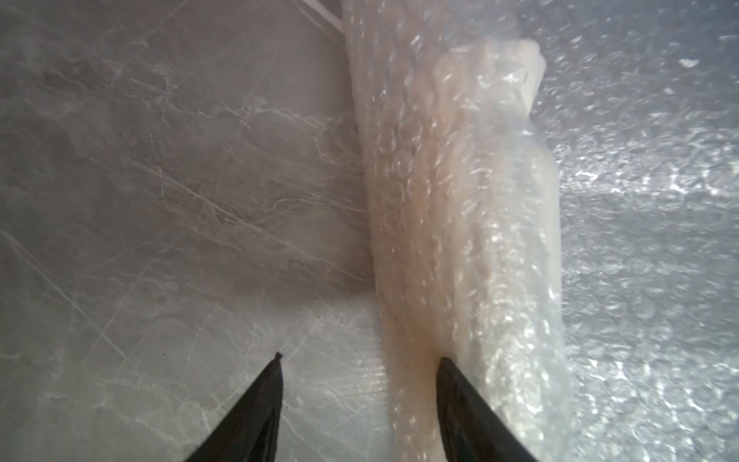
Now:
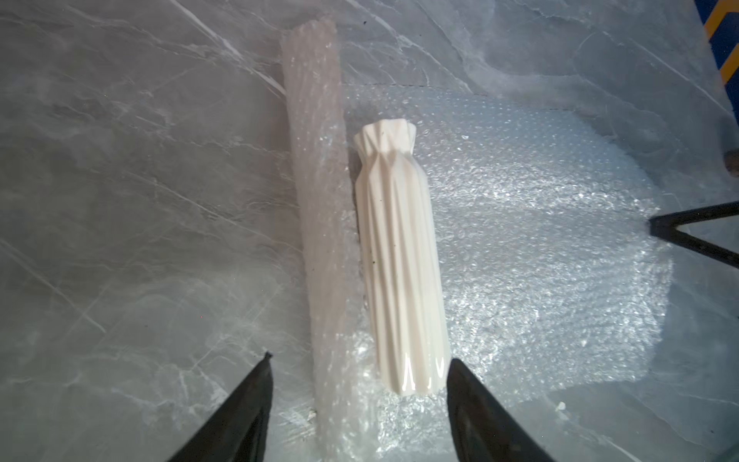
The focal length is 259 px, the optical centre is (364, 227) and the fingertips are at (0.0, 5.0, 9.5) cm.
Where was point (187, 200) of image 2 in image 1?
[199, 197]
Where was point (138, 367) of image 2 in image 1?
[159, 400]
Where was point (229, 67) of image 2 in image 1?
out of view
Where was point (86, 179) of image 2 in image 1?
[87, 171]
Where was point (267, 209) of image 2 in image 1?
[301, 209]
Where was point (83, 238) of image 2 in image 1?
[92, 246]
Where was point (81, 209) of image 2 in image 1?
[86, 210]
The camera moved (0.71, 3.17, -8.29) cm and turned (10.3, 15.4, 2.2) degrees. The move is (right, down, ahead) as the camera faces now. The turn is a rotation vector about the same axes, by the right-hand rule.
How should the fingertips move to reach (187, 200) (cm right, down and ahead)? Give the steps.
Match in image 1: (199, 197)
Lens distortion: small
Without the rotation = (199, 197) rotated by (-10.3, -15.4, -2.2) degrees = (78, 252)
Disparity in x = 78 − 187 = -109 px
Pixels from centre = 78 − 364 = -286 px
Depth = (focal length × move right − pixels from centre × move ahead) ÷ disparity = (259 × 0.71 − (-286) × (-8.29)) ÷ (-109) = (183.89 − 2370.94) ÷ (-109) = -2187.05 ÷ (-109) = 20.1 cm
Right of the camera = (x − centre x) × depth ÷ focal length = (187 − 364) × 20.1 ÷ 259 = -13.7 cm
Down from the camera = (y − centre y) × depth ÷ focal length = (200 − 227) × 20.1 ÷ 259 = -2.1 cm
Offset = (right, down, depth) − fingertips = (-13.7, -2.1, 20.1) − (0.0, 5.0, 9.5) = (-13.7, -7.1, 10.6) cm
Between the fingers? no
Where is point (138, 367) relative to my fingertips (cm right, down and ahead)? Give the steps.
Match in image 1: (159, 400)
Lens distortion: small
Without the rotation = (159, 400) rotated by (-10.3, -15.4, -2.2) degrees = (-45, 581)
Disparity in y = 581 − 367 = 214 px
Pixels from centre = 581 − 227 = 354 px
Depth = (focal length × move down − pixels from centre × move ahead) ÷ disparity = (259 × 3.17 − 354 × (-8.29)) ÷ 214 = (821.03 − (-2934.66)) ÷ 214 = 3755.69 ÷ 214 = 17.5 cm
Right of the camera ≈ -15.3 cm
Down from the camera ≈ 8.9 cm
Offset = (right, down, depth) − fingertips = (-15.3, 8.9, 17.5) − (0.0, 5.0, 9.5) = (-15.3, 3.9, 8.0) cm
Between the fingers? no
